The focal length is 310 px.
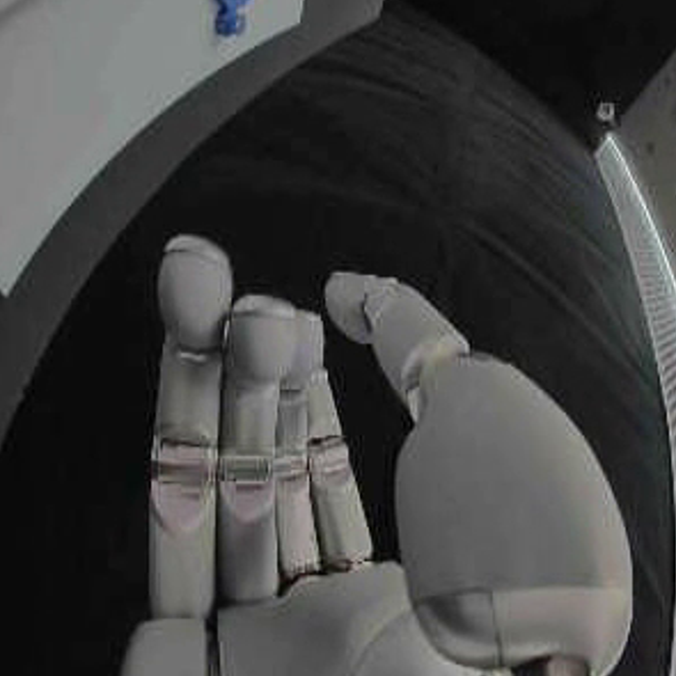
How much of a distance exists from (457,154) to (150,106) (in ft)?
4.478

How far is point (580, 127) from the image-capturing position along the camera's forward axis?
7.790 ft

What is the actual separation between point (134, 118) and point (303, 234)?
26.34 inches

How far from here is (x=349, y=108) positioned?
3.879 feet

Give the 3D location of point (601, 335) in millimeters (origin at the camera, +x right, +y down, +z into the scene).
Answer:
(1178, -47, 1073)

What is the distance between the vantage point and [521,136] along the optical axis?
1.674 metres

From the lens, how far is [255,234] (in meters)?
0.812

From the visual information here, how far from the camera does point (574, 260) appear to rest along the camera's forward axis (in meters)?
1.246

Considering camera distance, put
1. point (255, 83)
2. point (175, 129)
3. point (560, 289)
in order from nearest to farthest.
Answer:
point (175, 129) < point (255, 83) < point (560, 289)

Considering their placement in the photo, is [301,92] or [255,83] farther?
[301,92]

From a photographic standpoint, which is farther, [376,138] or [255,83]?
[376,138]

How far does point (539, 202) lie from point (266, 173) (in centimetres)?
134.2

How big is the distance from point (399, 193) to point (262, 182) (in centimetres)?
45.7

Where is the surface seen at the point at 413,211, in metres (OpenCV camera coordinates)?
(0.249, -0.347, 1.003)

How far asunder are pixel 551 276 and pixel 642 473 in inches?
31.30

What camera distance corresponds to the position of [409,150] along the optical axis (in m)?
1.162

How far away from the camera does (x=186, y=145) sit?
10.77 inches

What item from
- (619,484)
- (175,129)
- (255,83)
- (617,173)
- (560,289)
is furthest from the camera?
(617,173)

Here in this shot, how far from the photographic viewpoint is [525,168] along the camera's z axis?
1.472 m

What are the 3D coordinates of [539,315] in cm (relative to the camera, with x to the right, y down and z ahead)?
(73.0, -8.6, 97.7)

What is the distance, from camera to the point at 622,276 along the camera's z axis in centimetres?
144.7

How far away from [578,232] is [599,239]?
0.301m

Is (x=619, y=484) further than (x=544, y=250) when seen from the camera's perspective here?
No
